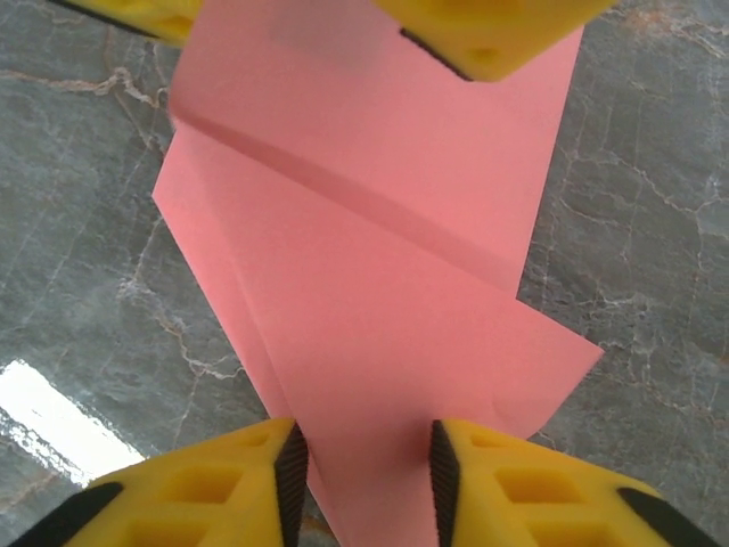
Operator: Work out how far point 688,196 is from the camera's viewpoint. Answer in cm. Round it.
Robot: Approx. 13 cm.
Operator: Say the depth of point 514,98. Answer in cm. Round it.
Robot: Approx. 12 cm.
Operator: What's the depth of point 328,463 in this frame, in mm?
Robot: Approx. 106 mm.
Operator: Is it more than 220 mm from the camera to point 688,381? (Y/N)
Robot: N.
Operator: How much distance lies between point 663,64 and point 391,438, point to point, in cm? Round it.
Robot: Approx. 13 cm.
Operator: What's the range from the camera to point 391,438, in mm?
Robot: Approx. 109 mm.
